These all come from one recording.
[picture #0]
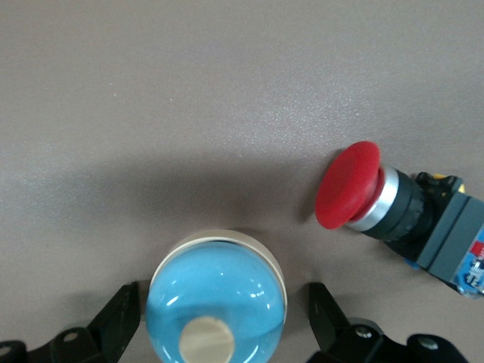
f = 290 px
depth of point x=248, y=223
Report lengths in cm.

14 cm, roughly.

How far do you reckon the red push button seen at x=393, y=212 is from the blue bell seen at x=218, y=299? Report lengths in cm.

Close to 7 cm.

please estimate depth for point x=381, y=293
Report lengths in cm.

The camera is 14 cm from point x=381, y=293.

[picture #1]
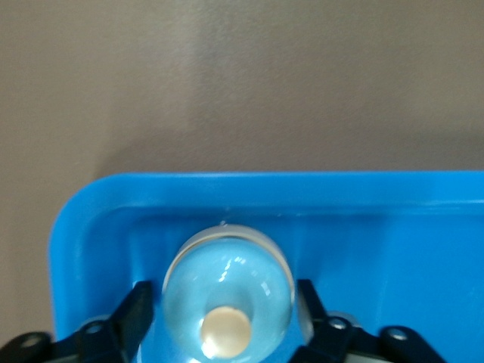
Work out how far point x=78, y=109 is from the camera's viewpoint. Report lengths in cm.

It's about 15 cm away.

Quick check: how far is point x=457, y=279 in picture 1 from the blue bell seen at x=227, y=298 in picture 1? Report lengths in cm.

Around 12 cm, point to point.

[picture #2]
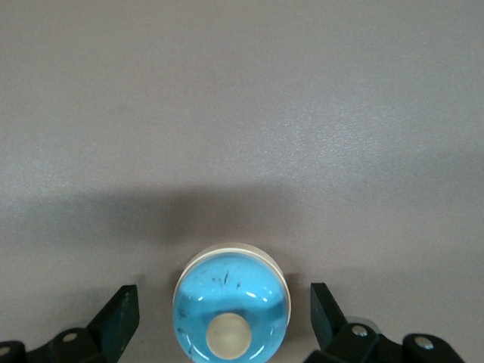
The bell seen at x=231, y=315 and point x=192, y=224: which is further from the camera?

That would be point x=192, y=224.

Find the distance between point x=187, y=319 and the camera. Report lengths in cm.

It's about 13 cm away.

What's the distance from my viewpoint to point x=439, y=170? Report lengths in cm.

I'd say 17 cm.

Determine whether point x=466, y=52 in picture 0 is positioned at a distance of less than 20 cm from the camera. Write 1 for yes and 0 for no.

1

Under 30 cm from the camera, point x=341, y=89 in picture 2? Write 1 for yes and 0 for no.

1

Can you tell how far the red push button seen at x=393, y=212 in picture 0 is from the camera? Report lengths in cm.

Roughly 11 cm.

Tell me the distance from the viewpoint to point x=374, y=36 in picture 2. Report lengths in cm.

Depth: 17 cm.

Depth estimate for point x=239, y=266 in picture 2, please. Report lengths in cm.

14 cm, roughly.

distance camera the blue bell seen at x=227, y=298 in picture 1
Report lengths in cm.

It's about 12 cm away.

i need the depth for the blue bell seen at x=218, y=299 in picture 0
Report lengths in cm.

Roughly 11 cm.

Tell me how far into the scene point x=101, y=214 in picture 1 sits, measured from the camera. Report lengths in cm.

I'd say 12 cm.

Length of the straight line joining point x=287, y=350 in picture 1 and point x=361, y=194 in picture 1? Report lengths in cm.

I get 10 cm.

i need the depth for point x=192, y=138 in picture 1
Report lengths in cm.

I'd say 15 cm.

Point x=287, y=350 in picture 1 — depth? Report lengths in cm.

Estimated at 16 cm.

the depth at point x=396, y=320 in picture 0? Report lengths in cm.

Maybe 14 cm.

